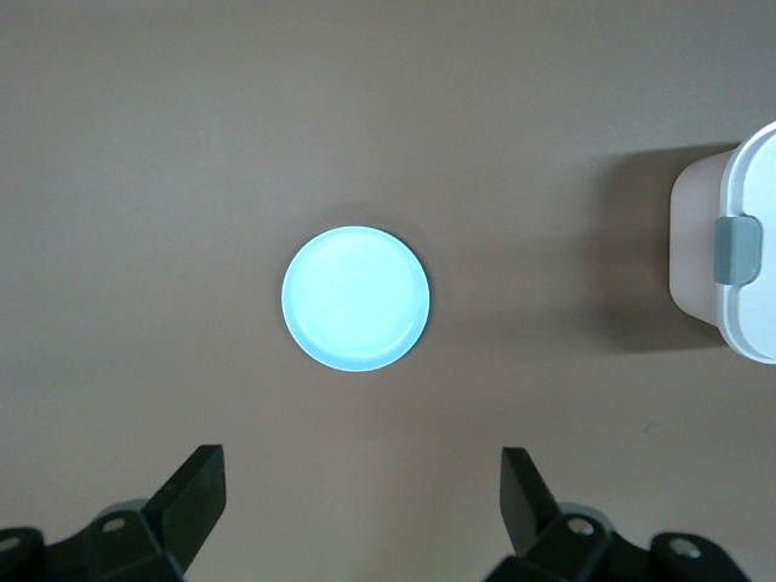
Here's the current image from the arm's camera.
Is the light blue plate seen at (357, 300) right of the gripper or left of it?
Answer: left
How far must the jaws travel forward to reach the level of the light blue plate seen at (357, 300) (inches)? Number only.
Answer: 17.5
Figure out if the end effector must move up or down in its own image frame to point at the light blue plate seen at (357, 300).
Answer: up
